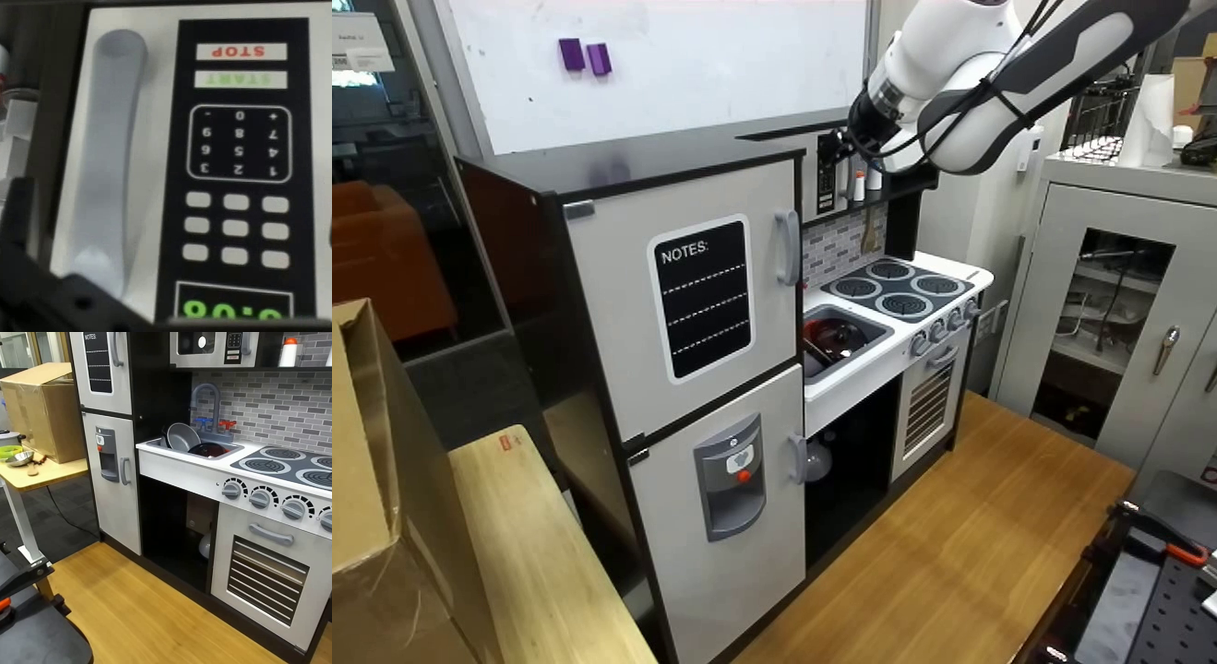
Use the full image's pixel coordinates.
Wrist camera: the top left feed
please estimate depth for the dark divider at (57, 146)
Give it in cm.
20.0 cm
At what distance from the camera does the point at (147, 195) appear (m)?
0.194 m
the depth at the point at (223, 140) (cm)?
19.8 cm
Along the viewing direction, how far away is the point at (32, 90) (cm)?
29.1 cm
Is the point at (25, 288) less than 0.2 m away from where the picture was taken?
Yes
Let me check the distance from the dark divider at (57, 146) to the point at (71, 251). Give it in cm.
4.9 cm
